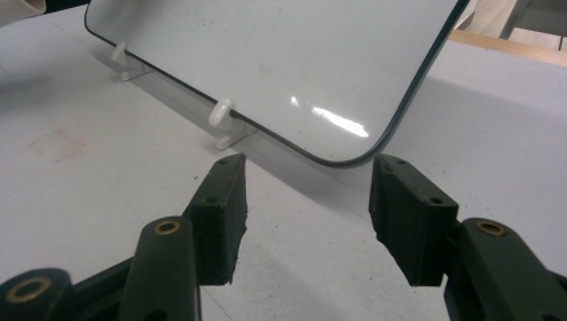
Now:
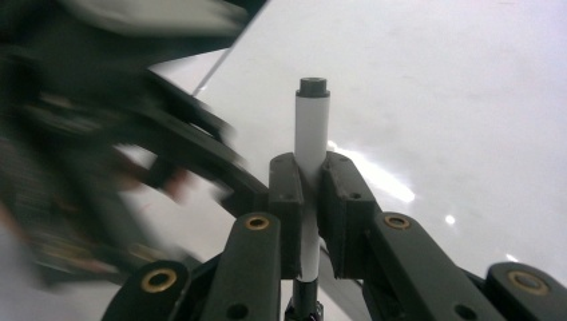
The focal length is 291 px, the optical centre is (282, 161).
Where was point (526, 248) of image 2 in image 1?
[313, 21]
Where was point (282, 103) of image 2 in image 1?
out of view
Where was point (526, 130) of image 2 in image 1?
out of view
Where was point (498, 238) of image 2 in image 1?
[296, 22]
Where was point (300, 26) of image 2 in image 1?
out of view
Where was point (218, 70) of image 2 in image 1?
out of view
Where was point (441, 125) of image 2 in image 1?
out of view
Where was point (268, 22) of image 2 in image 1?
out of view
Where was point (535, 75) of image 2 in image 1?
out of view
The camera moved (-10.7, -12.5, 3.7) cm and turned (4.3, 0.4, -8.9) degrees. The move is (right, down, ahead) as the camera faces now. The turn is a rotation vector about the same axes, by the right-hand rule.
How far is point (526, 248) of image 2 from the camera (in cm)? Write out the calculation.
Match in image 1: (313, 21)
Lens distortion: small
With the camera's turn undone = (313, 21) rotated by (-4.3, -0.4, 8.9) degrees = (329, 53)
Parallax in x = 329 − 526 = -197 px
Pixels from centre = 329 − 282 = 47 px
Depth = (focal length × move right − pixels from centre × move ahead) ÷ parallax = (291 × (-10.7) − 47 × 3.7) ÷ (-197) = (-3113.7 − 173.9) ÷ (-197) = -3287.6 ÷ (-197) = 16.7 cm
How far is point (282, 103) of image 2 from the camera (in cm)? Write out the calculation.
Match in image 1: out of view, so can't triangulate
Depth by eye ≈ 27.2 cm
